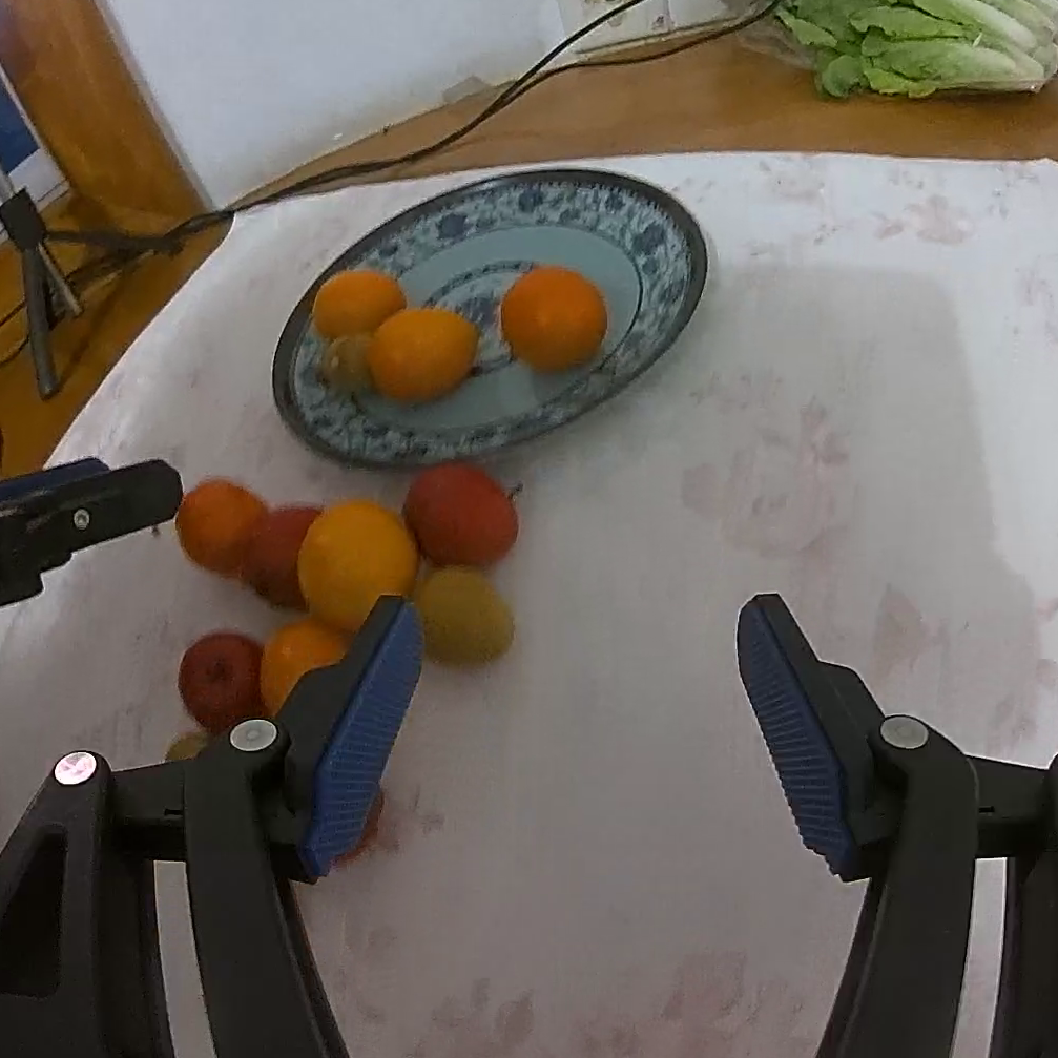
- If I want to set a napkin beside the red apple at pixel 223,665 on the side facing the orange at pixel 556,310, which side of the red apple at pixel 223,665 is that in the image, left or right?
- Right
- Of the red apple at pixel 223,665 and the orange at pixel 556,310, how many sit further right in the photo than the orange at pixel 556,310: none or one?
- None
